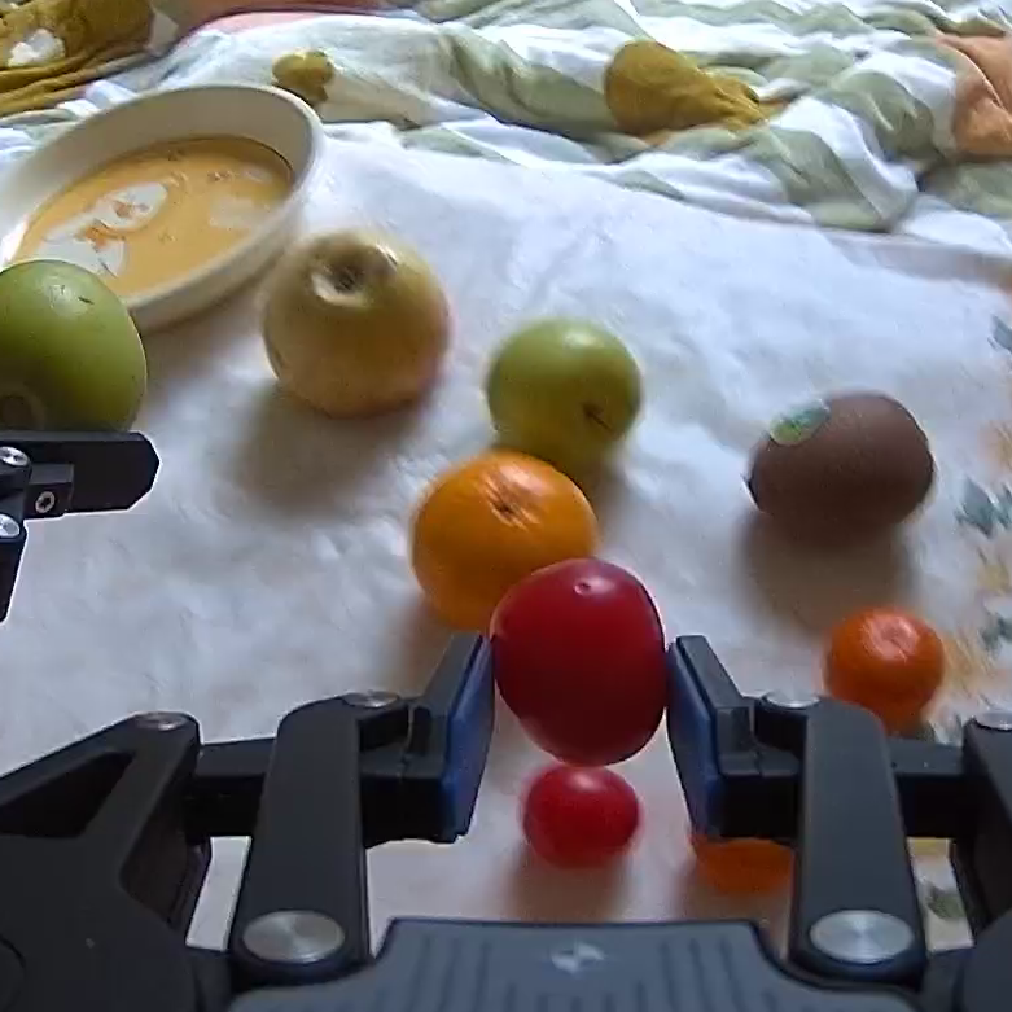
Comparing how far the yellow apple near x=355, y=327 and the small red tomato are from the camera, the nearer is the small red tomato.
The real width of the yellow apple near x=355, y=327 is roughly 70 mm.
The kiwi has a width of 61 mm.
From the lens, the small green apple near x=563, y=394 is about 316 mm away.
